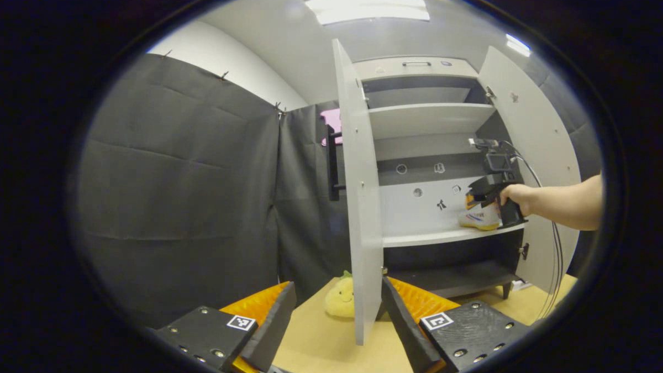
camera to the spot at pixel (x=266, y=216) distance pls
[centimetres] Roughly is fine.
It's roughly 89 cm from the lens.
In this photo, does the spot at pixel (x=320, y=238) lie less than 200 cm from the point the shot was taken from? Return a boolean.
true
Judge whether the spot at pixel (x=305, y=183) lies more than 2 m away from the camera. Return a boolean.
false
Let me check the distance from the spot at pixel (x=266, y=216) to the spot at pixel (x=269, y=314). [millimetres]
roughly 866 mm
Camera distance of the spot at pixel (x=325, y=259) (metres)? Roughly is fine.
Close to 0.81 m.
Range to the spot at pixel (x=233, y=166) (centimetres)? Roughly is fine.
It's about 92 cm away.
